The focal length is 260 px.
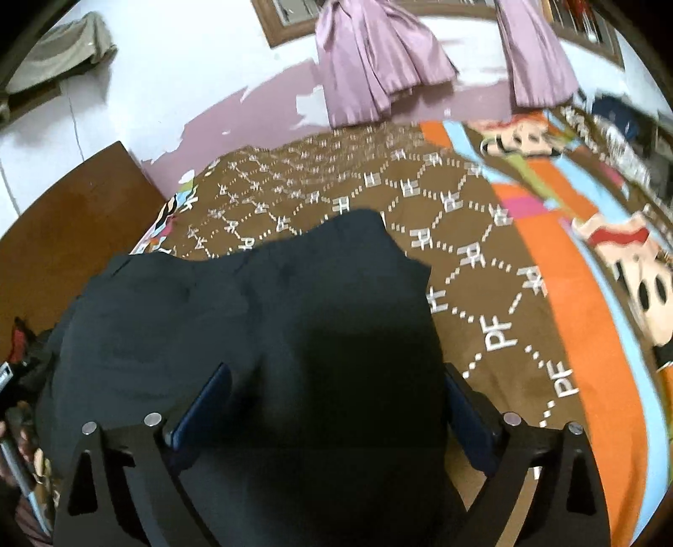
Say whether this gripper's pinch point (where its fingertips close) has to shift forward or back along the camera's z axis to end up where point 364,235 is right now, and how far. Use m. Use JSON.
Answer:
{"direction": "forward", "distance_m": 0.064}

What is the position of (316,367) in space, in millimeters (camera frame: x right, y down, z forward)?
(-7, 38, 128)

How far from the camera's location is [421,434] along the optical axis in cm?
9.7

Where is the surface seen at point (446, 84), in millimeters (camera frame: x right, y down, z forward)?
(418, -757, 644)

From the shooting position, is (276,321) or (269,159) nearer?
(276,321)

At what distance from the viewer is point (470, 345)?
6.77 inches

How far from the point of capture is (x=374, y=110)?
708 millimetres

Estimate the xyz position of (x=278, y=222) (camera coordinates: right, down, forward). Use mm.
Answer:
(-89, -118, 418)

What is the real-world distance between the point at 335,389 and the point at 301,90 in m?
1.025

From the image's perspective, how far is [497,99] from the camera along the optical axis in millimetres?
626

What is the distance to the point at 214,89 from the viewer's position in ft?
2.384

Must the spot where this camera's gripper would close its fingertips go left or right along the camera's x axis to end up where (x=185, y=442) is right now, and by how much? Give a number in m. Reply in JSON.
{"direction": "left", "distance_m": 0.048}

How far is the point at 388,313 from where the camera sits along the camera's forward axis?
14.0 centimetres

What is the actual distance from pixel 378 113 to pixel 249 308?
2.791 feet

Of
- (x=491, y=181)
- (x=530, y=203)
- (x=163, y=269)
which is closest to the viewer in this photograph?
(x=163, y=269)

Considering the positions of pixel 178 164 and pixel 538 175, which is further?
pixel 178 164

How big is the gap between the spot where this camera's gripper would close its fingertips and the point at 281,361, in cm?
2.9

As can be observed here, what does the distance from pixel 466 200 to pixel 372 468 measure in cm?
31.1

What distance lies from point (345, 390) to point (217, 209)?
626 mm

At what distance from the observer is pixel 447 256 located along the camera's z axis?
0.249 m

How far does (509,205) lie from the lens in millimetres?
250

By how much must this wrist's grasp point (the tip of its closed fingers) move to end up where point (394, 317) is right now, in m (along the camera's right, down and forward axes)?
(0.033, -0.023, 0.007)

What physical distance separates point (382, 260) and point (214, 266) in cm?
14.6

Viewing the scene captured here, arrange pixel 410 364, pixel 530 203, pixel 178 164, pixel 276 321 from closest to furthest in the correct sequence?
pixel 410 364 → pixel 276 321 → pixel 530 203 → pixel 178 164

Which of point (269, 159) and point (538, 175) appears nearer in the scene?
point (538, 175)

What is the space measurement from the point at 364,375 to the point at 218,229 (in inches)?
16.33

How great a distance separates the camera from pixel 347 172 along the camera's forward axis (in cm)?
43.9
